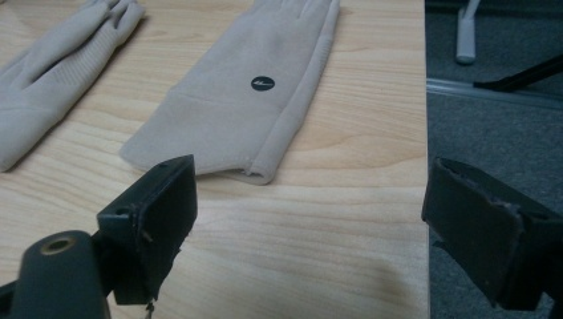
Operator: quick check: the doubled cuff hem at (256, 170) or point (506, 285) closer to cam? Reply in plain English.
Robot: Looking at the doubled cuff hem at (256, 170) and point (506, 285), what sits nearer the lens is point (506, 285).
Operator: quick check: point (457, 72) or point (264, 218) closer to cam? Reply in plain English.
Robot: Looking at point (457, 72) and point (264, 218), what sits nearer the lens is point (264, 218).
Operator: quick check: point (300, 43) or point (344, 20) closer to cam? Reply in plain English.
Robot: Looking at point (300, 43) and point (344, 20), what sits nearer the lens is point (300, 43).
